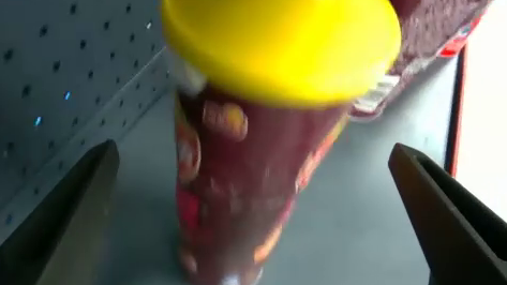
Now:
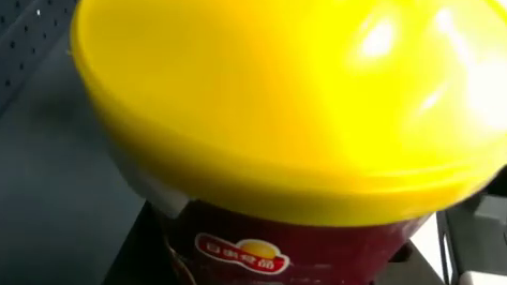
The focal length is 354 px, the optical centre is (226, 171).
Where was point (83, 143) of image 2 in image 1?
hidden
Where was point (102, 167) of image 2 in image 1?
hidden
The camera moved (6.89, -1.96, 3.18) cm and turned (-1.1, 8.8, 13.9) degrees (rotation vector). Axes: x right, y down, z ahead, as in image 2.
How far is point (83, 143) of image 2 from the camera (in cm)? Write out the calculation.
Same point in image 1: hidden, so can't triangulate
Estimated depth ≈ 31.0 cm
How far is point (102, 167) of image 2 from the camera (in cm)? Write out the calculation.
Same point in image 1: hidden, so can't triangulate
Estimated depth ≈ 29.6 cm
